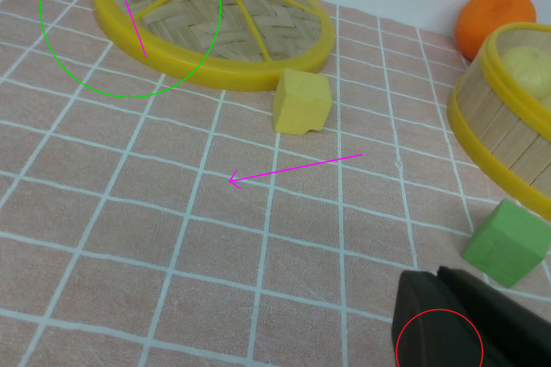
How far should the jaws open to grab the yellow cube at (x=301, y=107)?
The yellow cube at (x=301, y=107): about 1.7 inches.

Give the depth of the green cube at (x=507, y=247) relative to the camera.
Around 11.0 inches.

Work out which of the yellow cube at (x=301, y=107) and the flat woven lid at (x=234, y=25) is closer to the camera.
The yellow cube is closest.

